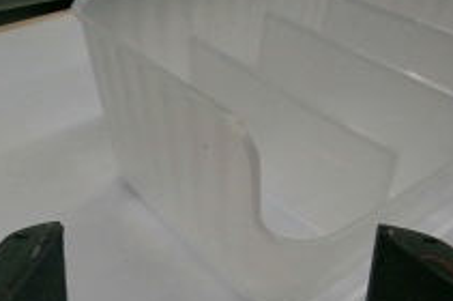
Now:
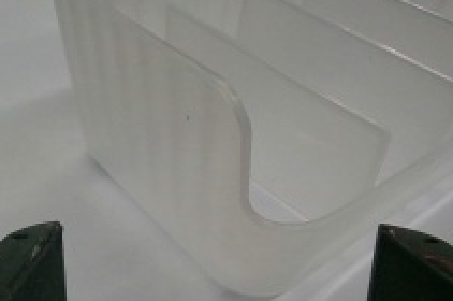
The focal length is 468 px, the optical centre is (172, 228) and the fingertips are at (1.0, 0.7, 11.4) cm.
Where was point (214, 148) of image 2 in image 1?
[228, 173]
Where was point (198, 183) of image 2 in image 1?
[217, 205]
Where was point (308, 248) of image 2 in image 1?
[324, 262]
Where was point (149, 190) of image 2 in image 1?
[175, 210]
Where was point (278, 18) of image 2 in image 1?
[295, 44]
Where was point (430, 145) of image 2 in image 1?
[447, 159]
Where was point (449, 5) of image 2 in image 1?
out of view
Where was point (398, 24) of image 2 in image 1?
[414, 43]
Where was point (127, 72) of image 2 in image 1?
[152, 105]
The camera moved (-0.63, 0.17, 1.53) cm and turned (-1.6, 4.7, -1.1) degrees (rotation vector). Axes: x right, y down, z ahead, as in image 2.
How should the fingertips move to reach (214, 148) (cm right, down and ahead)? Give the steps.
Match in image 1: (228, 173)
Lens distortion: small
Without the rotation = (228, 173) rotated by (1.6, -4.7, 1.1) degrees = (191, 161)
Shift in x = 191 − 214 = -23 px
Pixels from centre = 191 − 172 = 19 px
Depth = (focal length × move right − pixels from centre × move ahead) / shift = (468 × (-0.63) − 19 × 1.53) / (-23) = (-294.84 − 29.07) / (-23) = -323.91 / (-23) = 14.1 cm
Right of the camera = (x − centre x) × depth / focal length = (214 − 172) × 14.1 / 468 = 1.3 cm
Down from the camera = (y − centre y) × depth / focal length = (148 − 228) × 14.1 / 468 = -2.4 cm
From the fingertips = (right, down, depth) − fingertips = (1.3, -2.4, 14.1) − (1.0, 0.7, 11.4) = (0.3, -3.1, 2.7) cm
If I closed now, would that point be between the fingertips? no
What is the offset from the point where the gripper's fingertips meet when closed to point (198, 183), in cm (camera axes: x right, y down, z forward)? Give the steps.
Match in image 1: (217, 205)
Lens distortion: small
Without the rotation = (217, 205) rotated by (1.6, -4.7, 1.1) degrees = (179, 193)
Shift in x = 179 − 198 = -19 px
Pixels from centre = 179 − 172 = 7 px
Depth = (focal length × move right − pixels from centre × move ahead) / shift = (468 × (-0.63) − 7 × 1.53) / (-19) = (-294.84 − 10.71) / (-19) = -305.55 / (-19) = 16.1 cm
Right of the camera = (x − centre x) × depth / focal length = (198 − 172) × 16.1 / 468 = 0.9 cm
Down from the camera = (y − centre y) × depth / focal length = (183 − 228) × 16.1 / 468 = -1.5 cm
From the fingertips = (right, down, depth) − fingertips = (0.9, -1.5, 16.1) − (1.0, 0.7, 11.4) = (-0.1, -2.2, 4.7) cm
If I closed now, would that point be between the fingertips? no
